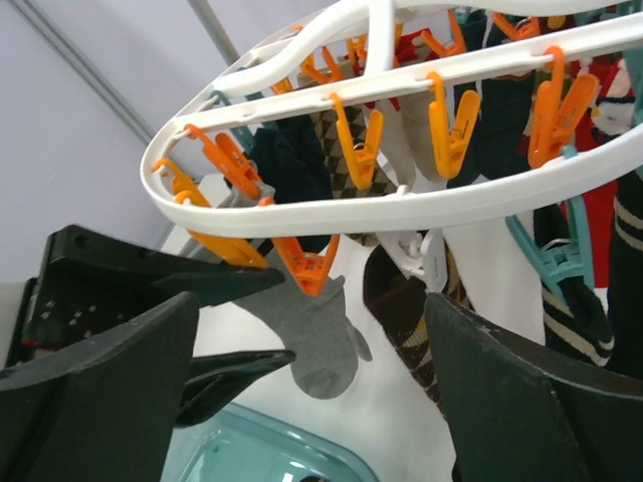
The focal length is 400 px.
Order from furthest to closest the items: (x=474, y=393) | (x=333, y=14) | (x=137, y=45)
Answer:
1. (x=137, y=45)
2. (x=333, y=14)
3. (x=474, y=393)

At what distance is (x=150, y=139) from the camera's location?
1.022 m

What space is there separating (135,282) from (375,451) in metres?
0.393

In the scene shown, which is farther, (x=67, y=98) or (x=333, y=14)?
(x=67, y=98)

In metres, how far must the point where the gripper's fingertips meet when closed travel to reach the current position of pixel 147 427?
0.065

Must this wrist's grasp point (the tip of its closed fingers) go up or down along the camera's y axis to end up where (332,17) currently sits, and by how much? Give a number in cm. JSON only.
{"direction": "up", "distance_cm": 18.9}

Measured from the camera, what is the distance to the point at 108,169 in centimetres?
94.5

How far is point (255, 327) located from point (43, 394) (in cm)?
64.7

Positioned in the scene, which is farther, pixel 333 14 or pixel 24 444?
pixel 333 14

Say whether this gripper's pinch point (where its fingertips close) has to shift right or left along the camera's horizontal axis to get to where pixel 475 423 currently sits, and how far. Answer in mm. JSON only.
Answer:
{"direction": "right", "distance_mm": 43}

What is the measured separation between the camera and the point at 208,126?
0.285 meters

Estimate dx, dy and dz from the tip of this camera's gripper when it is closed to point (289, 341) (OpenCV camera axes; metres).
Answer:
(-0.021, 0.052, 0.170)

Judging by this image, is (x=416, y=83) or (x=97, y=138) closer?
(x=416, y=83)

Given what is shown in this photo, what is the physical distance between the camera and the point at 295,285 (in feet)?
0.944

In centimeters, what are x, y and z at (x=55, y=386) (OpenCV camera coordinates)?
(-4.6, 2.3, 7.0)

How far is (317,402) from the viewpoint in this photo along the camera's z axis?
0.569 m

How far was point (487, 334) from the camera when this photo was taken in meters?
0.103

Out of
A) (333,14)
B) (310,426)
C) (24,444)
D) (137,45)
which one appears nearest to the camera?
(24,444)

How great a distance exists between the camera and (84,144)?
89.9 cm

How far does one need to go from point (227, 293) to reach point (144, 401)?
148 mm

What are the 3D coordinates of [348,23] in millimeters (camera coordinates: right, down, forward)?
(19, -162, 284)

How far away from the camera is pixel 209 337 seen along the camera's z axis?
2.394 feet

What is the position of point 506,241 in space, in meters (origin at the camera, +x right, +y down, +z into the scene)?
(0.274, -0.014, 0.593)

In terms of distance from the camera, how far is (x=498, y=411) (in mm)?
90

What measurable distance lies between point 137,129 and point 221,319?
0.560 meters

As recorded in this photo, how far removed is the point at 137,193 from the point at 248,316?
51.3cm

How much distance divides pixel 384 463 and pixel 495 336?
44.8 centimetres
